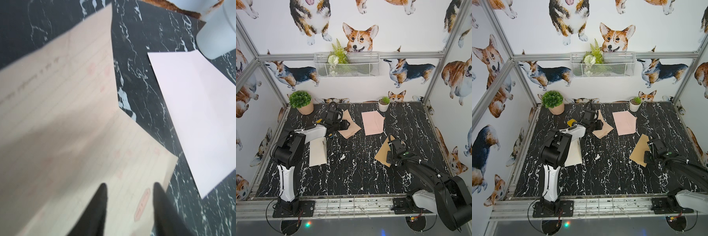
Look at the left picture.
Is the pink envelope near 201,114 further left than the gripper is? No.
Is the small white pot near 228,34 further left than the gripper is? No.
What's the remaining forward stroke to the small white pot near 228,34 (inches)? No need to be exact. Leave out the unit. 8
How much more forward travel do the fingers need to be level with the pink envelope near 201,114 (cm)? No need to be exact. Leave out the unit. 14
